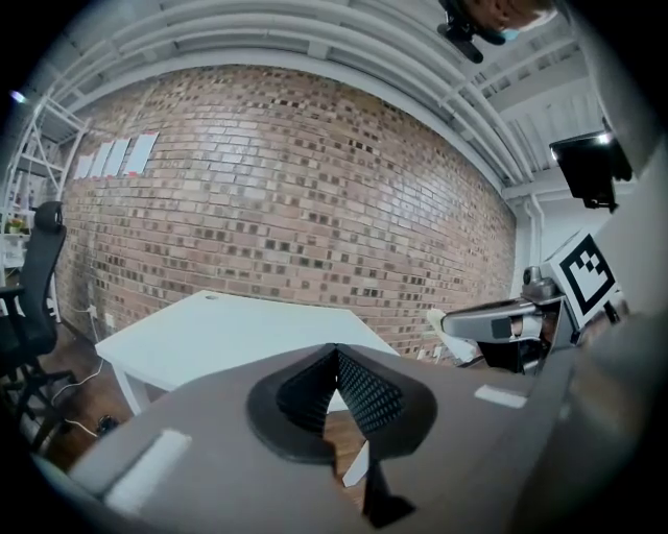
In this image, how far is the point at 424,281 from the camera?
1.062 metres

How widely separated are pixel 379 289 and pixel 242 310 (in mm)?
761

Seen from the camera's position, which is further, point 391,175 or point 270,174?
point 391,175

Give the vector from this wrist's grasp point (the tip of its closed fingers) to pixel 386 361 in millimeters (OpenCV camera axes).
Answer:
(23, 1, -31)

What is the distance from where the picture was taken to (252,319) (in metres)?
0.514

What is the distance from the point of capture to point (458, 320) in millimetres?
134

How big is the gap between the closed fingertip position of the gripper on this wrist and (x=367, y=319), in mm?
912

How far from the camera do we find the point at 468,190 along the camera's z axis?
1.194 m

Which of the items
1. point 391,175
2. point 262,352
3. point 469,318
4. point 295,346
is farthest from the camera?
point 391,175

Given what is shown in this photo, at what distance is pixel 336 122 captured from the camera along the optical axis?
0.800m

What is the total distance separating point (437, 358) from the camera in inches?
46.67

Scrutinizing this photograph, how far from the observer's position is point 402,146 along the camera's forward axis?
37.12 inches

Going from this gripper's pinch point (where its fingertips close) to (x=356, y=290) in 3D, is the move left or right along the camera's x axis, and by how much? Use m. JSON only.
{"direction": "right", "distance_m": 0.133}

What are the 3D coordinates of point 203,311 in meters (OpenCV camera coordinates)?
(-0.467, 0.165, 0.460)

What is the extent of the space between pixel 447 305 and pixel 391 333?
2.025 feet

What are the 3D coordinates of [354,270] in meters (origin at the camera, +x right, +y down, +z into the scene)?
(0.126, 0.028, 0.898)

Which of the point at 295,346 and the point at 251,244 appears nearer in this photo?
the point at 295,346

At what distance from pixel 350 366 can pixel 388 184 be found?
1.092m

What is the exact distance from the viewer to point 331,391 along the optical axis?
93 mm

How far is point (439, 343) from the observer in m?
1.182

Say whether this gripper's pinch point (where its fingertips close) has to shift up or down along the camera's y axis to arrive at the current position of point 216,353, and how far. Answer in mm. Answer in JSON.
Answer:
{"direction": "down", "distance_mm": 151}

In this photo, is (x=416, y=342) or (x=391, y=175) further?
(x=416, y=342)

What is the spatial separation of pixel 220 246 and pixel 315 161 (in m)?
0.690

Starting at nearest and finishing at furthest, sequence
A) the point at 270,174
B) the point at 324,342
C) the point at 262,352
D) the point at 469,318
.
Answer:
the point at 469,318 → the point at 262,352 → the point at 324,342 → the point at 270,174

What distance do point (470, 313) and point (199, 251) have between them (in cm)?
98.4

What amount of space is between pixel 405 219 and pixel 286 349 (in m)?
1.011

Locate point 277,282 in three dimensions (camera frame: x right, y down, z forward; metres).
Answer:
(-0.287, 0.085, 0.784)
